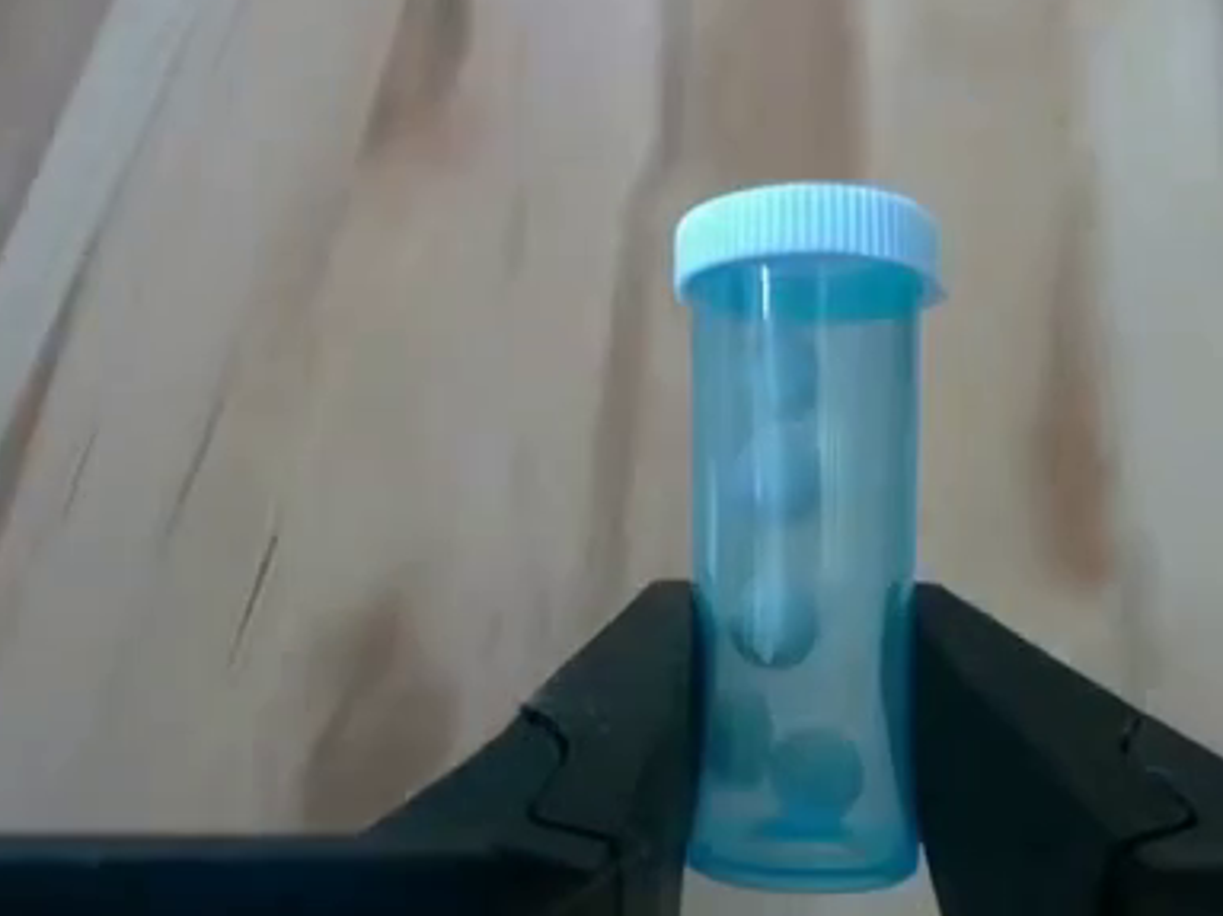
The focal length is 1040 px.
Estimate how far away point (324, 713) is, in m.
0.14
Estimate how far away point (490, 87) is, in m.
0.18
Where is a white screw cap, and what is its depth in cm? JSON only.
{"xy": [809, 237], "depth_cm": 9.6}
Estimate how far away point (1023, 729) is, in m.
0.07
